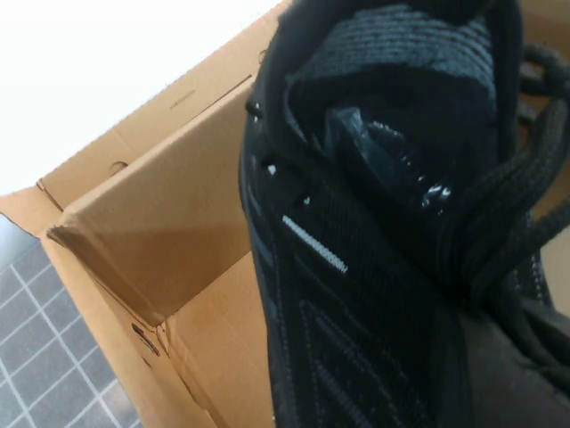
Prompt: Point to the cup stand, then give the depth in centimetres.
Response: not visible

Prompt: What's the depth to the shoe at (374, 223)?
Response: 11.8 cm

